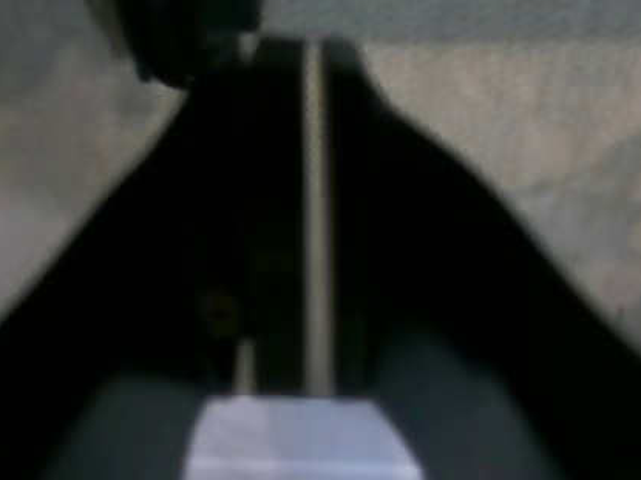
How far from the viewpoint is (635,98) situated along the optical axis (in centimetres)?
57.8

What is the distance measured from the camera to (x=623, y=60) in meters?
0.56

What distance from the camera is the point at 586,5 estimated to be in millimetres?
522

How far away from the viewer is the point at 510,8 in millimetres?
522

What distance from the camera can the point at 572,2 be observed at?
1.705 ft
